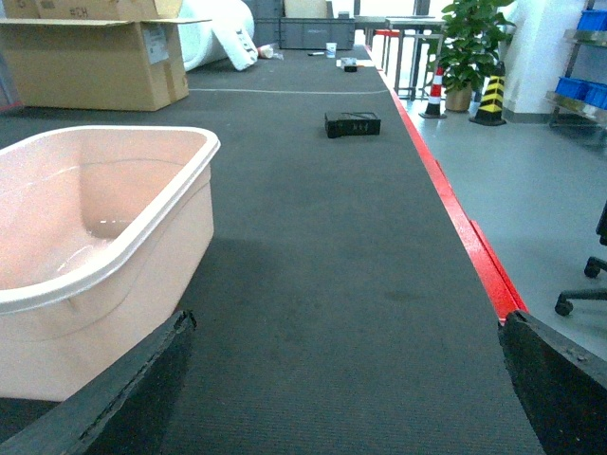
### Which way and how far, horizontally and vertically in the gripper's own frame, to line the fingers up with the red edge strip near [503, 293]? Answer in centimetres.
right 21 / down 21

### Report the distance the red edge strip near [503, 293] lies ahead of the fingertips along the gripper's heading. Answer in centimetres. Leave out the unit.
28

